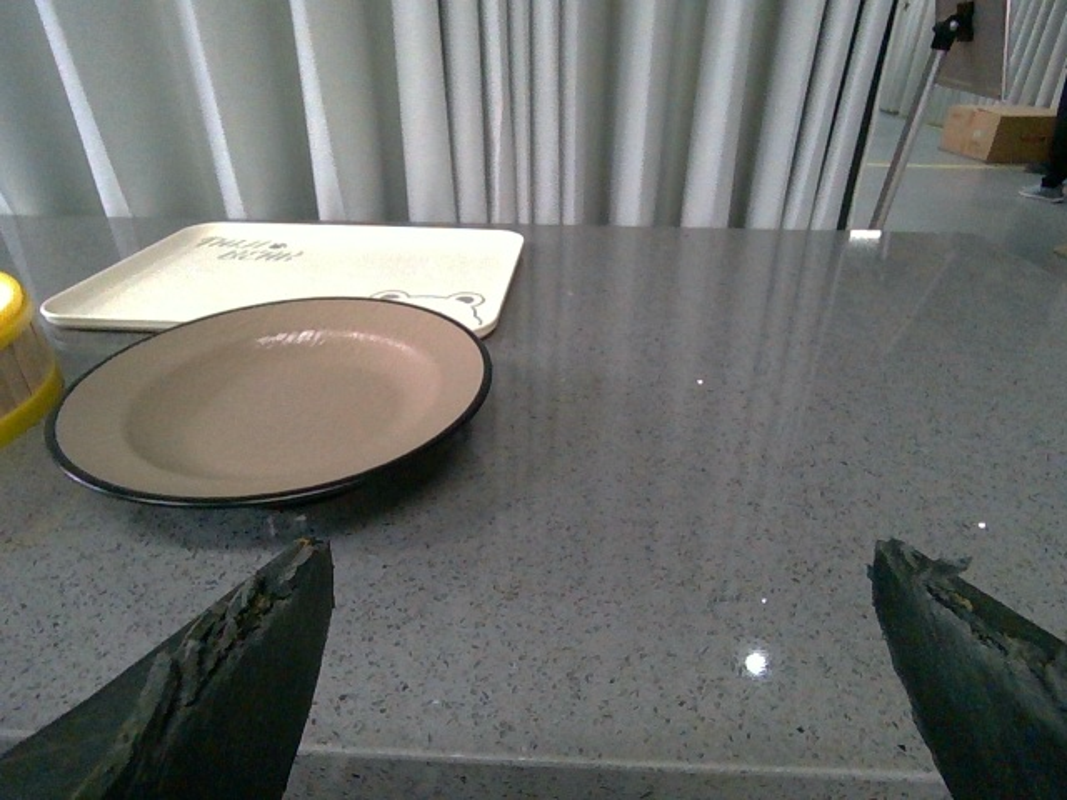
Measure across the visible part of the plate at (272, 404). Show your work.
Physical span ≈ 21.4 cm
Edges: (48, 446), (489, 363)
Apparent span = √((489 - 48)² + (446 - 363)²) = 449 px
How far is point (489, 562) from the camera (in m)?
0.30
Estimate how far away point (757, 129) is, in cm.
75.0
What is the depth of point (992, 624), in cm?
7.9
